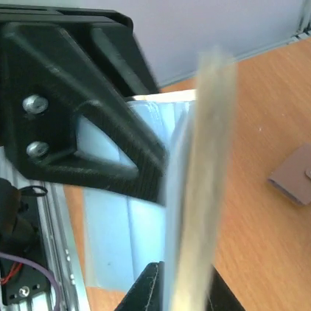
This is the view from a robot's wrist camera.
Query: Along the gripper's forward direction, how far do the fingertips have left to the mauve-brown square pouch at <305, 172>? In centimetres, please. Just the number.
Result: 36.6
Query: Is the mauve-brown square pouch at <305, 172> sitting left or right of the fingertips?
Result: right
